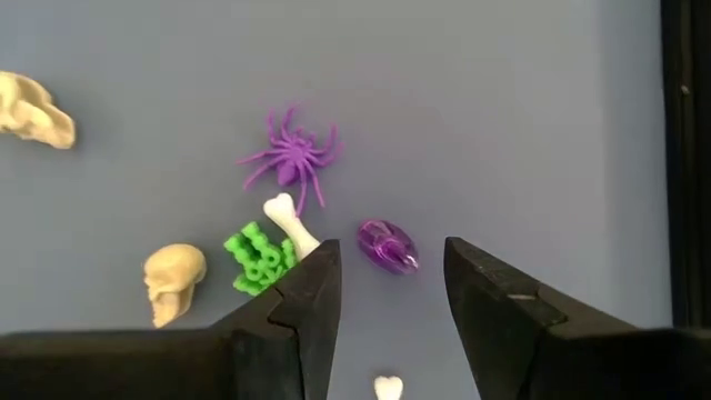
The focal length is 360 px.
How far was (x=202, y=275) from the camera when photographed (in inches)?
4.54

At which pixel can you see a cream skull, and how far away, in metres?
[174, 278], 0.106 metres

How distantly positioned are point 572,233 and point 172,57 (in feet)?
0.508

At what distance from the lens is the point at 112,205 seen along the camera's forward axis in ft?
0.373

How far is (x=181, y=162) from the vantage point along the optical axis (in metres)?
0.117

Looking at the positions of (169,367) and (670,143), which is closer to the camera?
(169,367)

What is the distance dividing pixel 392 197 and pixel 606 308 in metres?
0.096

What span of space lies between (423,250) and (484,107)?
57 mm

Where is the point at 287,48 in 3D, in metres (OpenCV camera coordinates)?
(-0.022, -0.051, 0.122)

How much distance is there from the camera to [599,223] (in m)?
0.140

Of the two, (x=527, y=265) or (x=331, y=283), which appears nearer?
(x=331, y=283)

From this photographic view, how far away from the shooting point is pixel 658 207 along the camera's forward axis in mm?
143

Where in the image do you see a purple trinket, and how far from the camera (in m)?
[387, 245], 0.126 m

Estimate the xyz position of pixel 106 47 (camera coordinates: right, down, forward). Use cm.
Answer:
(-7.8, -4.8, 11.3)

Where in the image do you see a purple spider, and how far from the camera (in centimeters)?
[291, 153], 12.1 centimeters

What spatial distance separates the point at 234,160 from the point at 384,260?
2.37 inches

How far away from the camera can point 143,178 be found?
0.378ft

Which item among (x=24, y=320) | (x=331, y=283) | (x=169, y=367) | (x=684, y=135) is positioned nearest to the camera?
(x=169, y=367)

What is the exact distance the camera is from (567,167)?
13.7cm

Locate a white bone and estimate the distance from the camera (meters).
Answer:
(291,220), 0.119 meters

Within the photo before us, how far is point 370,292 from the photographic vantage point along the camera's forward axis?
4.96 inches
